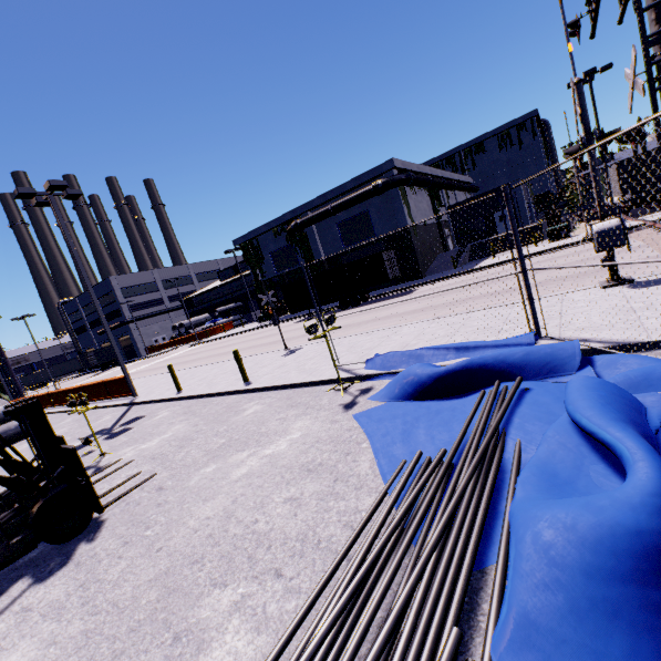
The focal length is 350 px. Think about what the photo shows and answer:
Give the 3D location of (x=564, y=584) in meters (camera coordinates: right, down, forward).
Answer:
(1.38, 1.50, 2.05)

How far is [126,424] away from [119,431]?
25.1 inches

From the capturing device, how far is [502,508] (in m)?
3.29

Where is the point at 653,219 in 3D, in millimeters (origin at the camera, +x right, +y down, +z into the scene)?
(18562, -6354, 20305)

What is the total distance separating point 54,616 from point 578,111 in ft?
42.1

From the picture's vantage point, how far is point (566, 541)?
7.20 feet

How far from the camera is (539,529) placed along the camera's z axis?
2.34 meters

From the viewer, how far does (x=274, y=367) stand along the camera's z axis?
13.4 metres

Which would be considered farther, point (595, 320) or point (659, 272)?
point (659, 272)

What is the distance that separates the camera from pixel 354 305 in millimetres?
29455

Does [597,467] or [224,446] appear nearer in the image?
[597,467]

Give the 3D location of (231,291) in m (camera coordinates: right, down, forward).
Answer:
(-16.94, -6.68, 61.36)

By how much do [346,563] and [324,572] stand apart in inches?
8.4

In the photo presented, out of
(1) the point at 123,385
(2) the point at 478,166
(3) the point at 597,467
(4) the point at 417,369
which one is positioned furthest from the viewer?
(2) the point at 478,166

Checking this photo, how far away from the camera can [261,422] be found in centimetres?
804

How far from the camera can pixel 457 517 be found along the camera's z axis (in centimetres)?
313

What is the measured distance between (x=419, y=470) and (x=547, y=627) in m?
2.22

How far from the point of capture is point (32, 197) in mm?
15486

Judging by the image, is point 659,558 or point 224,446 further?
point 224,446

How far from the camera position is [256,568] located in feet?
11.9

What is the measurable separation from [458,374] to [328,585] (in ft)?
12.6

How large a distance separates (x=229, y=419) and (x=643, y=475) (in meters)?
8.30

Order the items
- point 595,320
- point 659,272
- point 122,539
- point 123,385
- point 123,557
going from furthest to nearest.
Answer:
point 123,385, point 659,272, point 595,320, point 122,539, point 123,557
